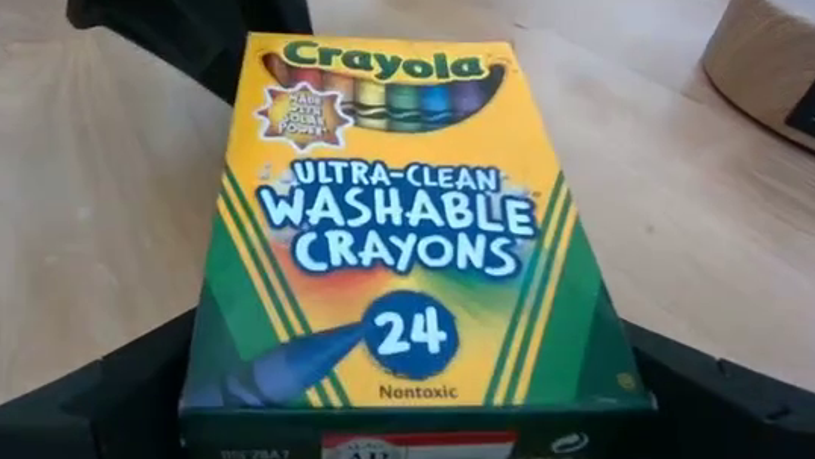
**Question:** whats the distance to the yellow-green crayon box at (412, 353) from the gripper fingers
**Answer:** ~36 mm

